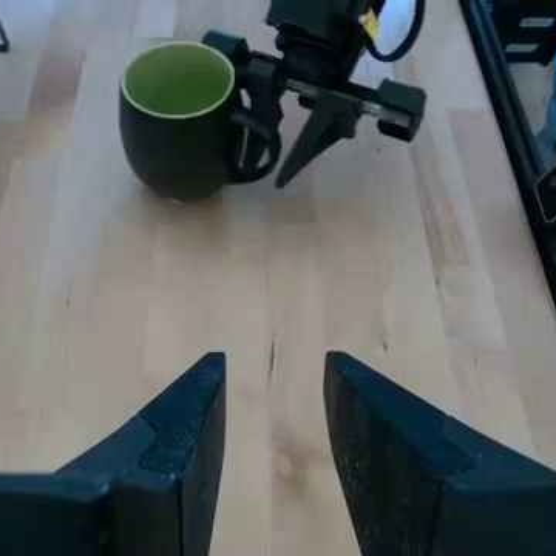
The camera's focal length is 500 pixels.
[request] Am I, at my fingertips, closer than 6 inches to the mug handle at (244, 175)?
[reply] No
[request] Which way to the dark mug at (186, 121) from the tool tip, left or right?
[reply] Left
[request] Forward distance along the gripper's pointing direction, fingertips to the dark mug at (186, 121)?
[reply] 277 millimeters
